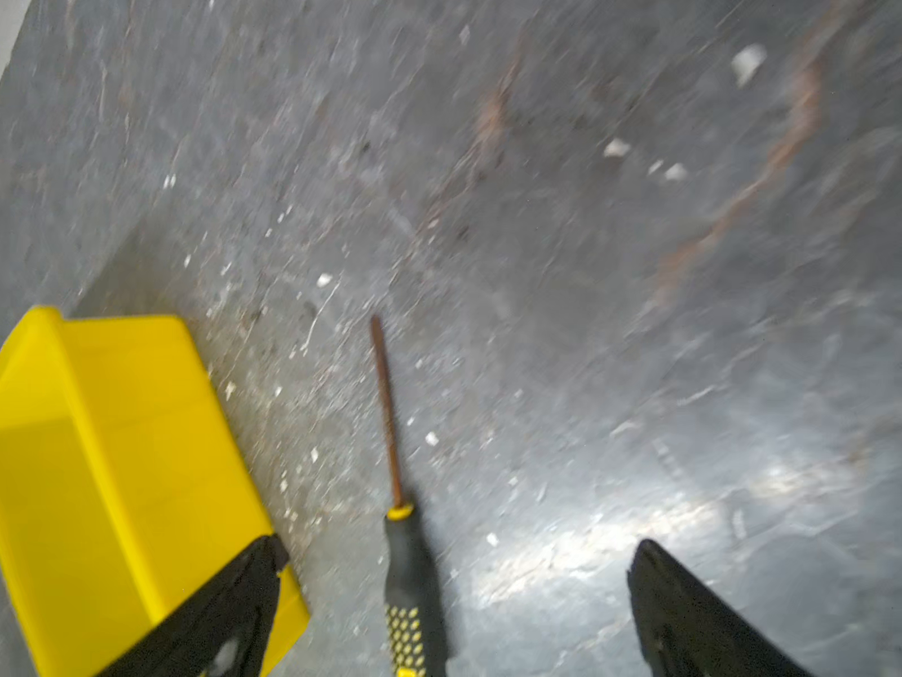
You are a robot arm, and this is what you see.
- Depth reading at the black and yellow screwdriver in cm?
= 19.2
